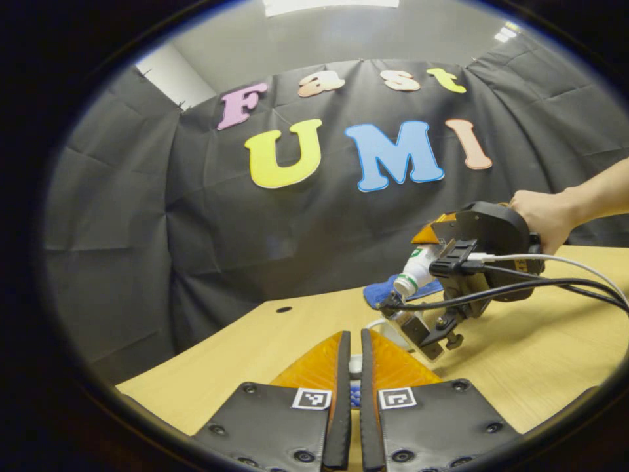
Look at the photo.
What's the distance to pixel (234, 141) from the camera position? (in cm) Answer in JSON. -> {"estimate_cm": 82.6}
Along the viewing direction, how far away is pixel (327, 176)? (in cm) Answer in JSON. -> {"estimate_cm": 75.3}
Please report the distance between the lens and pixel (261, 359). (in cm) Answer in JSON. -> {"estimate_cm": 34.2}
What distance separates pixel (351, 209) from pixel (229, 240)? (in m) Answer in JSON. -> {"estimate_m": 0.501}
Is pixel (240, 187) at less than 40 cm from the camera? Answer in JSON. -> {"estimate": false}
